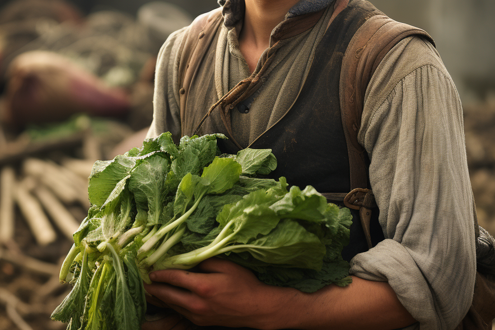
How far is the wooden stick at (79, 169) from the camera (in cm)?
584.0
